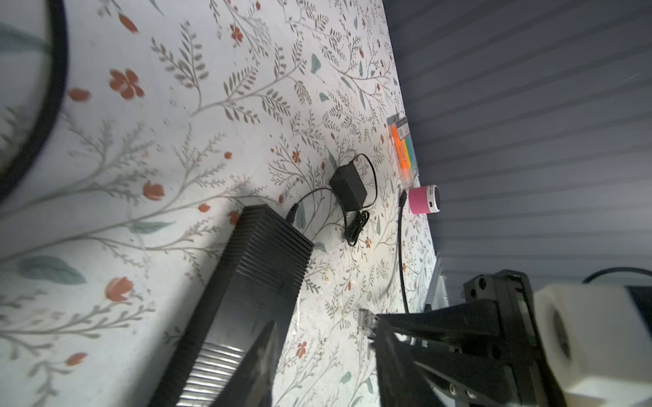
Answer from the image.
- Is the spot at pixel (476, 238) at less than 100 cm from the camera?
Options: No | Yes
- Yes
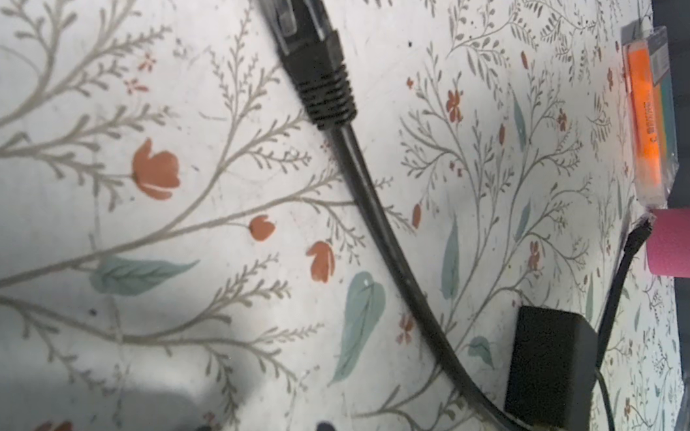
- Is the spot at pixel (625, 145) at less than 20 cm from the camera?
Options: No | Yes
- No
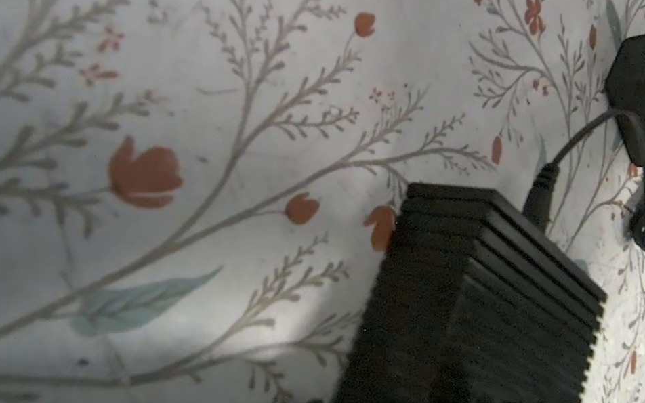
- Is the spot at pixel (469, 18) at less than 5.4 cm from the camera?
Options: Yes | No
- No
